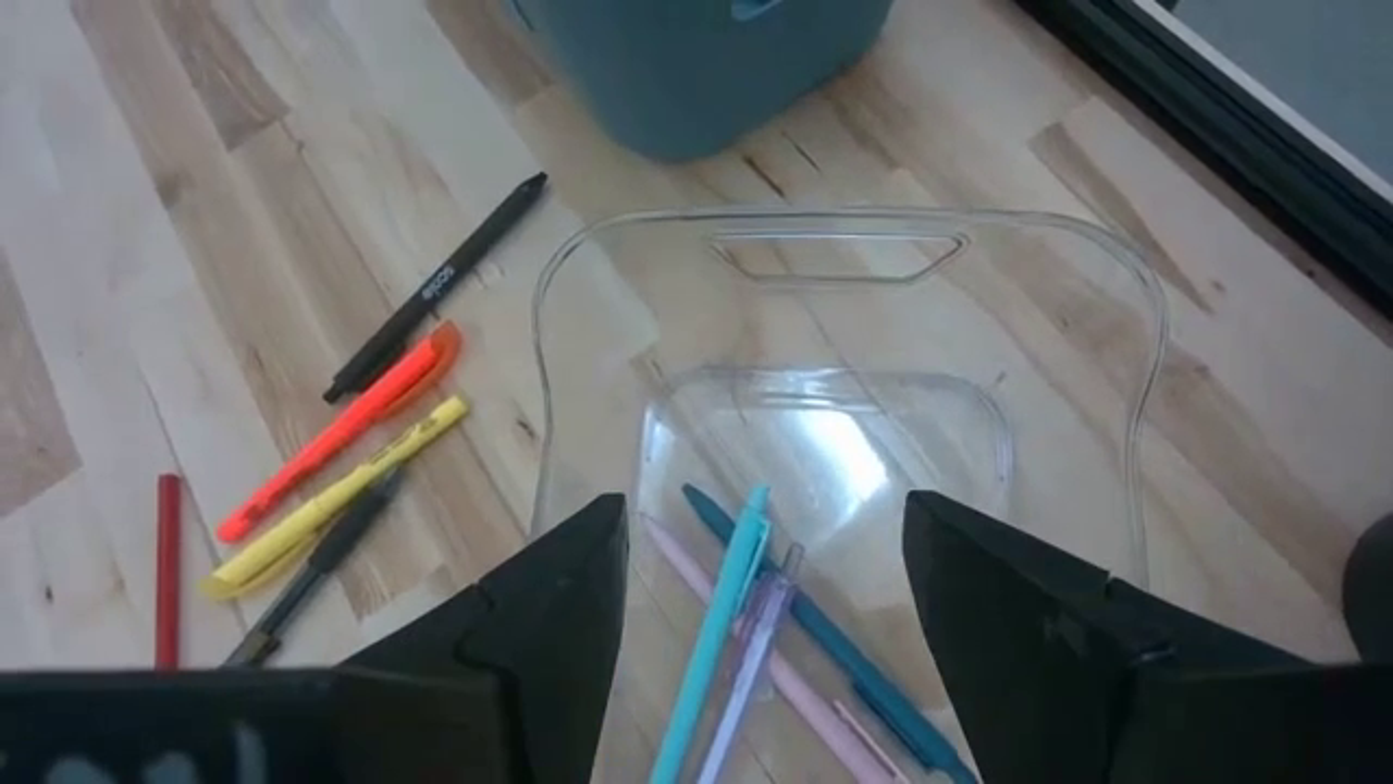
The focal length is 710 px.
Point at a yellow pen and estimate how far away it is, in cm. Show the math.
Position in the image: (249, 569)
Endpoints: (210, 598), (467, 407)
Size in the image = √((467 − 210)² + (598 − 407)²) = 320 px
Real size ≈ 13.6 cm
Depth = focal length × real size / size in the image = 710 × 13.6 / 320 = 30.2 cm
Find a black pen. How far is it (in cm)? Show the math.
Position in the image: (384, 347)
Endpoints: (333, 401), (544, 178)
Size in the image = √((544 − 333)² + (401 − 178)²) = 307 px
Real size ≈ 14.2 cm
Depth = focal length × real size / size in the image = 710 × 14.2 / 307 = 32.8 cm
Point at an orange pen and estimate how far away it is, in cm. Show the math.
Position in the image: (427, 360)
Endpoints: (218, 536), (460, 334)
Size in the image = √((460 − 218)² + (536 − 334)²) = 315 px
Real size ≈ 13.8 cm
Depth = focal length × real size / size in the image = 710 × 13.8 / 315 = 31.1 cm
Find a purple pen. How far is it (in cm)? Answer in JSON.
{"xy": [775, 591], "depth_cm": 25.7}
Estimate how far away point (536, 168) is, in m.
0.345
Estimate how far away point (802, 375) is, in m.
0.297
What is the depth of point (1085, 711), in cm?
6.4
